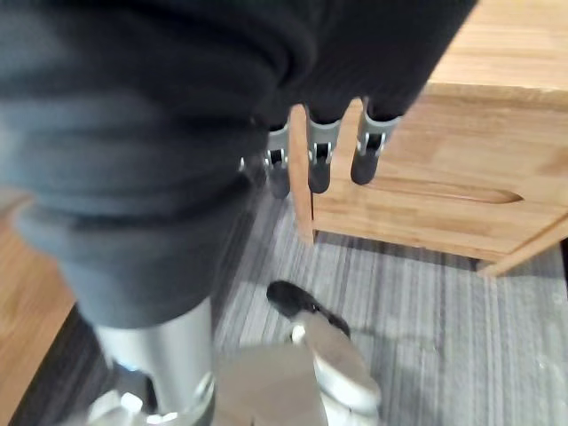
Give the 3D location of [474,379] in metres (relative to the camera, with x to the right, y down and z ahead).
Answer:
(0.450, 0.338, 0.618)

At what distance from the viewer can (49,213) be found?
0.081 metres

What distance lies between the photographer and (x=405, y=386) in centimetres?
62.2

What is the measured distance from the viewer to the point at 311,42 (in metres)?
0.065

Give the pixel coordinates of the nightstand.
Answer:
[461,169]

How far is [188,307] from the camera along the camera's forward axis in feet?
0.408

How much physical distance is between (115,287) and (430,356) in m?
0.747

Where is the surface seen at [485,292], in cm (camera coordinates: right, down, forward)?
(54.6, 16.7, 71.3)

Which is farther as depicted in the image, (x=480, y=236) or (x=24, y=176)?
(x=480, y=236)

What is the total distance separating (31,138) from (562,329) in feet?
3.234

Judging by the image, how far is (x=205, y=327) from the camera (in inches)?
5.87

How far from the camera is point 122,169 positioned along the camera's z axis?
2.40 inches

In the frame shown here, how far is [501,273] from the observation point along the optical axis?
2.252ft

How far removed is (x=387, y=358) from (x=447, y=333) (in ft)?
0.528

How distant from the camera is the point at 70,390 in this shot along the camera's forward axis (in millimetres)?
675

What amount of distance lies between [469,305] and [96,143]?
0.861m

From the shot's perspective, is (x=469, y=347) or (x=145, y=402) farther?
(x=469, y=347)

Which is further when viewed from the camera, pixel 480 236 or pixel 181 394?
pixel 480 236
